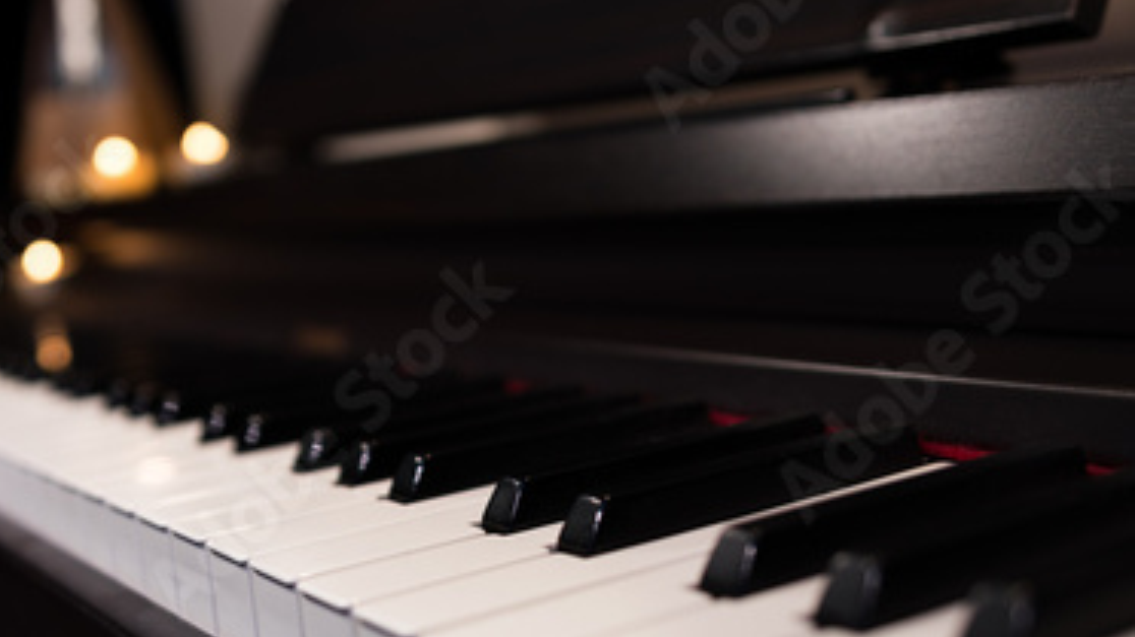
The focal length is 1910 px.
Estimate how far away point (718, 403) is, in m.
0.463
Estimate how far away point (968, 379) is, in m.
0.397
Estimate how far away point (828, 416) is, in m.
0.430
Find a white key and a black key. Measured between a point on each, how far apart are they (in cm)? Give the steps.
White key: pixel (379, 583), depth ≈ 35.7 cm
Black key: pixel (874, 519), depth ≈ 34.1 cm
Offset in the image plane ≈ 8.9 cm
Depth offset = 35.7 - 34.1 = 1.6 cm
Straight-line distance = sqrt(offset in the image plane^2 + depth offset^2) = sqrt(8.9^2 + 1.6^2) = 9.0 cm
